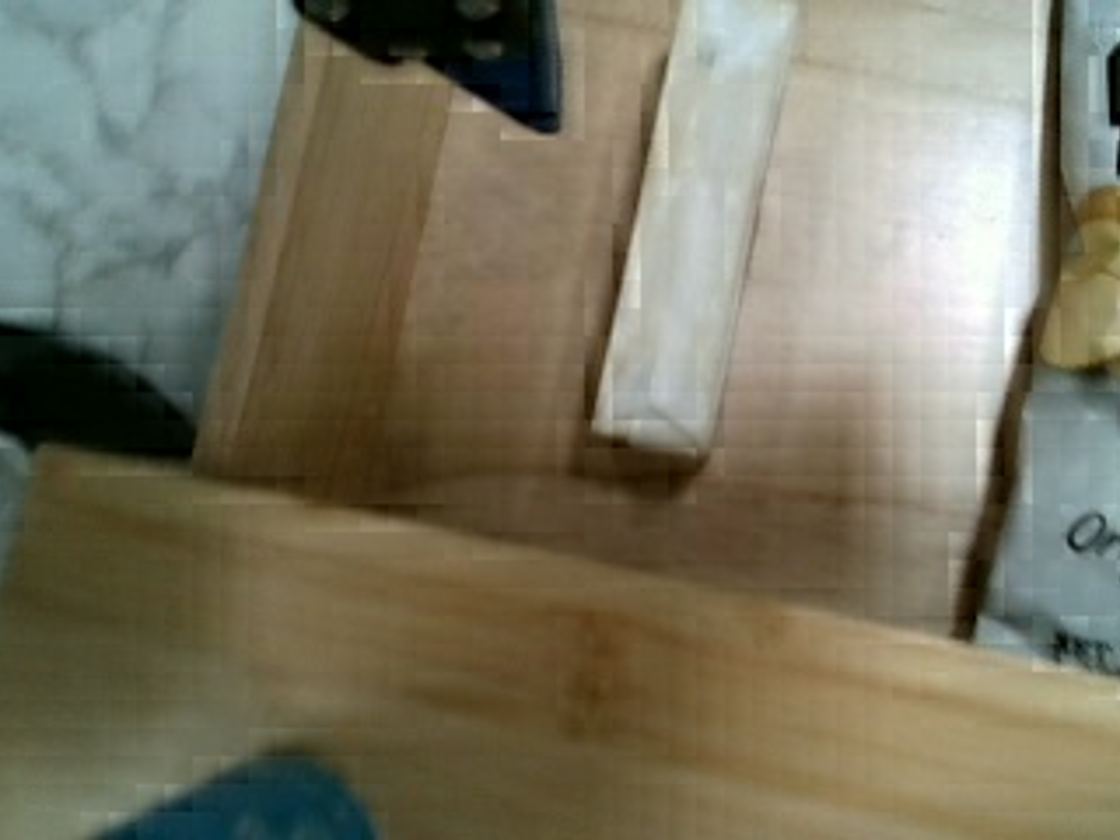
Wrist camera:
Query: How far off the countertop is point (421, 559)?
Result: Its height is 12.9 cm.
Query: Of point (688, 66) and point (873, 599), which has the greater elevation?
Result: It's point (688, 66).
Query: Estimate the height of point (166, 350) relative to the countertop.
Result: It's 0.0 cm up.
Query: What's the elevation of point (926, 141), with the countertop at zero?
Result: It's 2.9 cm up.
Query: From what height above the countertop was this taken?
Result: The camera is at 32.6 cm.
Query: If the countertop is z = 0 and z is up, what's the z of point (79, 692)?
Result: Its height is 12.7 cm.
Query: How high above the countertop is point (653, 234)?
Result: Its height is 6.2 cm.
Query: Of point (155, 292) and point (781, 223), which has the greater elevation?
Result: It's point (781, 223).
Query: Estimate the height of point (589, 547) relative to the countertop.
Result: It's 3.1 cm up.
